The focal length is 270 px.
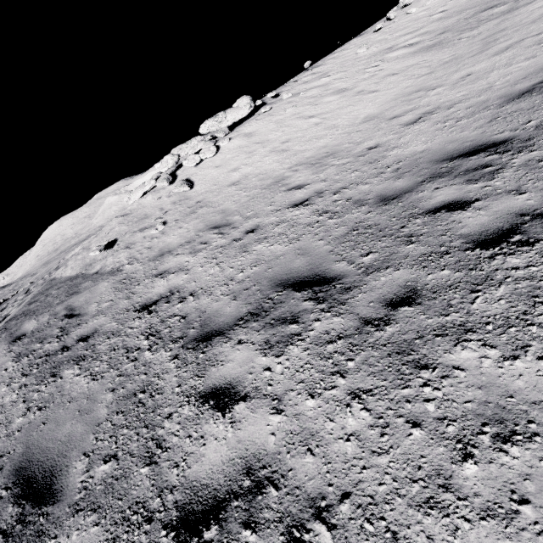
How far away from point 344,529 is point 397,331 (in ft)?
5.45

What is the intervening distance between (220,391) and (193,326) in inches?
63.2

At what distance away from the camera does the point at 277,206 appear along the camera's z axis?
695cm

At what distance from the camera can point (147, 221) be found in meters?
10.2

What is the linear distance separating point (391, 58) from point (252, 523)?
55.7 ft

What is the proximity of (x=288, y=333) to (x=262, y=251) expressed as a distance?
247 centimetres

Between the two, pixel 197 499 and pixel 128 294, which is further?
pixel 128 294

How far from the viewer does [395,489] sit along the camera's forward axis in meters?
1.85

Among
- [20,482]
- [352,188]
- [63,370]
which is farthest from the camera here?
[352,188]

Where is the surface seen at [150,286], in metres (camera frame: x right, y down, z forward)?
(-2.80, 0.34, 6.28)

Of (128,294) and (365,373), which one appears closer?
(365,373)

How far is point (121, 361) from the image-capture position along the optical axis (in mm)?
4555

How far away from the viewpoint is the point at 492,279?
274cm

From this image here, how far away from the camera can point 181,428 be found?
3031 mm

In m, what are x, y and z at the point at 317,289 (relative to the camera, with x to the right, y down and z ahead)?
(0.66, 0.26, 3.85)

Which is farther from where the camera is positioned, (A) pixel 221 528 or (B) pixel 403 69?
(B) pixel 403 69

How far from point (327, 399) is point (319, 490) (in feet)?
2.29

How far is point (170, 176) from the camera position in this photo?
12266 mm

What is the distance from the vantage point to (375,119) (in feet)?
29.6

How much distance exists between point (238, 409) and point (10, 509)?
2.79 m

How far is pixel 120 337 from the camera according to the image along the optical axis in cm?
513

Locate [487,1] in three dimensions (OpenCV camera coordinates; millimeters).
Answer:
(10084, -12620, 12680)

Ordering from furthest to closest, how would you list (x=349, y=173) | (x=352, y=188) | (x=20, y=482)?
(x=349, y=173)
(x=352, y=188)
(x=20, y=482)
